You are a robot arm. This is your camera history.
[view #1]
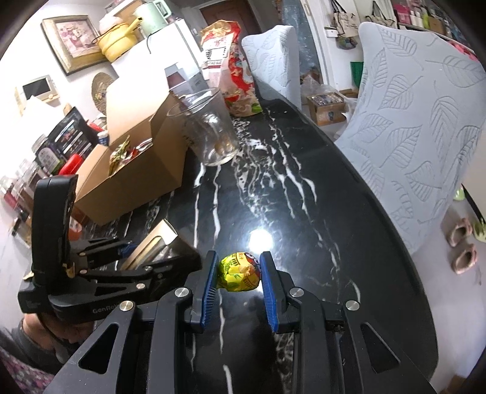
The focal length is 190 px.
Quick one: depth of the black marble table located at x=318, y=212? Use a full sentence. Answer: In camera coordinates, the black marble table located at x=318, y=212 has a depth of 0.183m.
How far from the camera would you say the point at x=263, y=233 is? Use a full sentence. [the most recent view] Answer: The camera sees the point at x=263, y=233 at a depth of 0.191m.
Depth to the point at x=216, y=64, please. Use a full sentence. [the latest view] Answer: In camera coordinates, the point at x=216, y=64 has a depth of 0.310m.
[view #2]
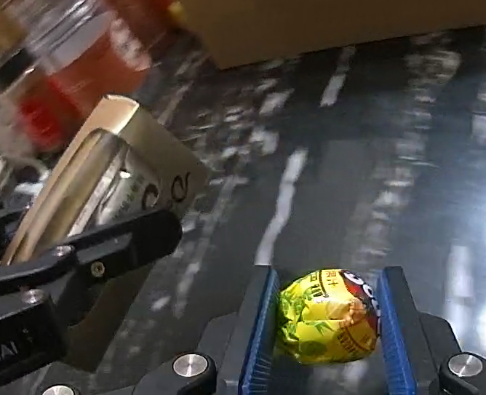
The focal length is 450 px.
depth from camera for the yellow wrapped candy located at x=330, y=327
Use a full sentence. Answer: Looking through the camera, the yellow wrapped candy located at x=330, y=327 is about 0.103m away.
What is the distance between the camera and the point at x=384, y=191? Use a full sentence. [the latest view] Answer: The camera sees the point at x=384, y=191 at a depth of 0.204m.
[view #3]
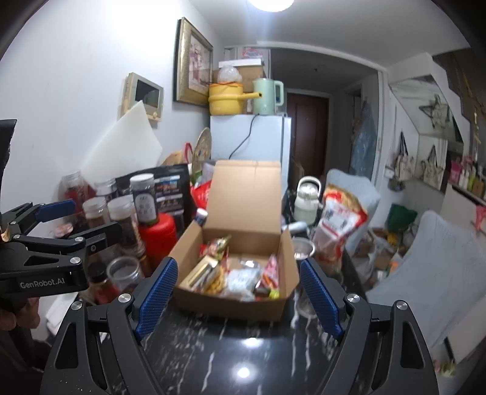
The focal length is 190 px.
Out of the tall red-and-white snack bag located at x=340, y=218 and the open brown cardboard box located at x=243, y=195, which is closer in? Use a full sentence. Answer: From the camera's viewpoint, the closer of the tall red-and-white snack bag located at x=340, y=218 and the open brown cardboard box located at x=243, y=195 is the tall red-and-white snack bag.
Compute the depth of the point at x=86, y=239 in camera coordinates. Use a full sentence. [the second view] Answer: The camera's distance to the point at x=86, y=239 comes out to 0.146m.
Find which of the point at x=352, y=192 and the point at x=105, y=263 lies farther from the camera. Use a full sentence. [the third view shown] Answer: In terms of distance to the camera, between the point at x=352, y=192 and the point at x=105, y=263 the larger belongs to the point at x=352, y=192.
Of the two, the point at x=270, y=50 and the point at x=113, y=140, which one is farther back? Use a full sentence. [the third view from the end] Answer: Between the point at x=270, y=50 and the point at x=113, y=140, the more distant from the lens is the point at x=270, y=50.
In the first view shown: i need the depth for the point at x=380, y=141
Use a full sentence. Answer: Measured from the camera, the point at x=380, y=141 is 0.378m away.
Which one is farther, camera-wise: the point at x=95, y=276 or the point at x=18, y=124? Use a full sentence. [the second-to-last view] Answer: Comparing the point at x=95, y=276 with the point at x=18, y=124, the object at greater depth is the point at x=18, y=124.
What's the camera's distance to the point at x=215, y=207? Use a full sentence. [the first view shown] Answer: The scene depth at the point at x=215, y=207 is 0.241m.
